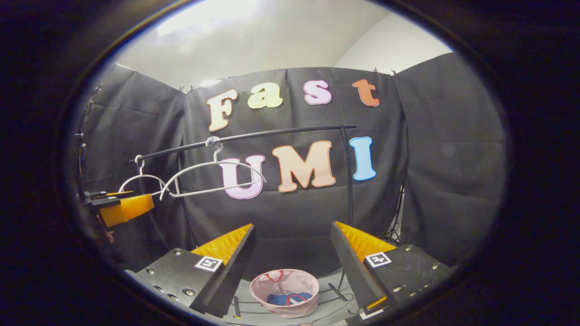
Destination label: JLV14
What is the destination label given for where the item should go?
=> JLV14
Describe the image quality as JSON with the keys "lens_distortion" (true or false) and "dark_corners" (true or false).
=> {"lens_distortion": true, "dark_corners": true}
Depth of the black upright post at (x=349, y=181) from the viewer?
=> 49.1 cm.
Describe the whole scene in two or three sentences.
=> A fisheye view shows two black and yellow gripper fingers pointing towards a clothes rack with pale hangers on it. A pink basket with something blue inside sits low between the fingers. Behind the rack, colourful letters spelling "Fast UMI" are fixed to a black curtain.
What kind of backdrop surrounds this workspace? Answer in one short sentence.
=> The workspace is surrounded by black fabric curtains.
